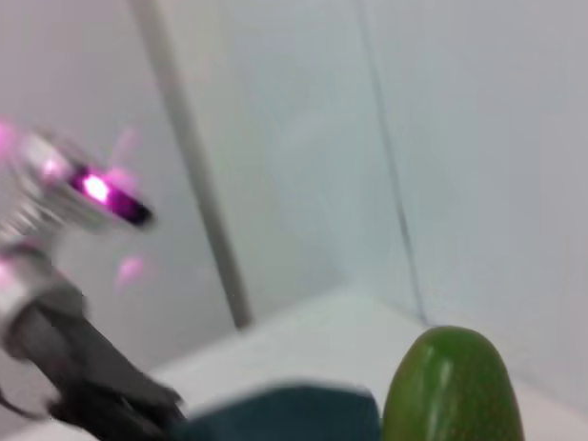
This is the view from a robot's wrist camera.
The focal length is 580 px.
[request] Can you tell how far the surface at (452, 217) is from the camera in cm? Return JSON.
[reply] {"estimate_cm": 54.3}
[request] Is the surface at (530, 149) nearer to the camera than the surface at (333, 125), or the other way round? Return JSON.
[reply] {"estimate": "surface at (530, 149)"}
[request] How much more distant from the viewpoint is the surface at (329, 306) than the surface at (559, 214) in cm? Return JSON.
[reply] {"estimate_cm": 35.7}
